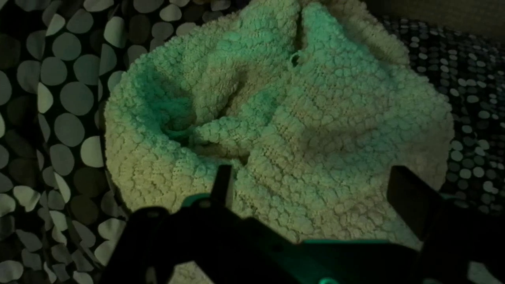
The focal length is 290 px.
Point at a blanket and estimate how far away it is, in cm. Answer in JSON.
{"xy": [315, 118], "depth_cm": 24.8}
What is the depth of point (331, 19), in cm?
29.8
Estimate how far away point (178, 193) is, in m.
0.257
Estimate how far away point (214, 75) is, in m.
0.331
